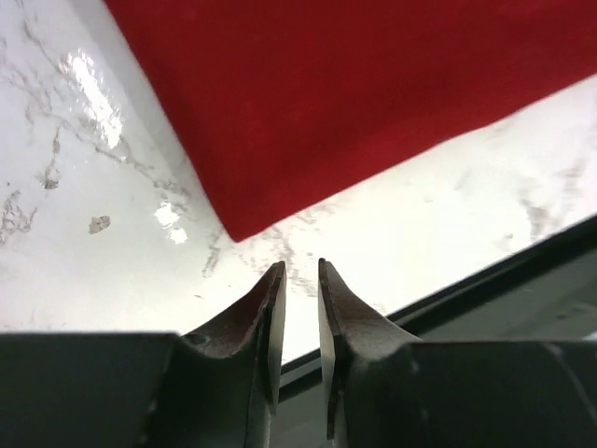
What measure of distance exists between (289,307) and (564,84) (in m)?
0.187

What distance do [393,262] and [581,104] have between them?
0.144 metres

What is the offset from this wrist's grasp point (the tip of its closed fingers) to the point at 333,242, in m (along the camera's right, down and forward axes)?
(0.018, -0.009, 0.056)

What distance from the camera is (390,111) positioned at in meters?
0.167

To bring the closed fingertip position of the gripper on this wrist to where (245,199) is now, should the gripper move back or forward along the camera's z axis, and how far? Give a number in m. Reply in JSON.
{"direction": "forward", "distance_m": 0.021}

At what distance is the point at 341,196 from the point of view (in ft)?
0.630

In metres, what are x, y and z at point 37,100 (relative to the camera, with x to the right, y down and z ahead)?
(-0.097, -0.046, 0.132)

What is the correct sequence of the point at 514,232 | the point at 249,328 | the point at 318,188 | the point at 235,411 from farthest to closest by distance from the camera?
the point at 514,232
the point at 318,188
the point at 249,328
the point at 235,411

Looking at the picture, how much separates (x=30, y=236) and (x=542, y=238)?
0.308 meters

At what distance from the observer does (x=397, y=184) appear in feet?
0.653

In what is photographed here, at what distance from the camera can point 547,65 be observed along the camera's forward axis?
177mm

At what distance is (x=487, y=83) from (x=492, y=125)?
0.031 metres

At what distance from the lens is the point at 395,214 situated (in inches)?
8.21

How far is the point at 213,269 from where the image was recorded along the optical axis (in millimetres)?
189

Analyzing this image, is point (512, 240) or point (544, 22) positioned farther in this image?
point (512, 240)

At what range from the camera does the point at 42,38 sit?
0.125 metres

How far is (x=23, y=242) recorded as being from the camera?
0.154m

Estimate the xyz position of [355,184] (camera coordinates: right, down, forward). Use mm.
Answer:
(26, -21, 182)

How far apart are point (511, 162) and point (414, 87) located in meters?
0.095

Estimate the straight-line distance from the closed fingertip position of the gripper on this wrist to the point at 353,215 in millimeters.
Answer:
63

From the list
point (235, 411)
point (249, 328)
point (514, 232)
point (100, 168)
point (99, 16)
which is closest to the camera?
point (235, 411)

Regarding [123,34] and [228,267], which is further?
[228,267]

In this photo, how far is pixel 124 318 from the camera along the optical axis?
7.37 inches

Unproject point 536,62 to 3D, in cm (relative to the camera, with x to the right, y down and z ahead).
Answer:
(11.4, -8.0, 17.6)

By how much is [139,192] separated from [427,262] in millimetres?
174

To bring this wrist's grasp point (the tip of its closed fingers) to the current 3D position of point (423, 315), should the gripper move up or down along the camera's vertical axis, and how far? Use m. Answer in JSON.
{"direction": "down", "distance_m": 0.047}

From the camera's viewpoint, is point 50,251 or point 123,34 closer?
point 123,34
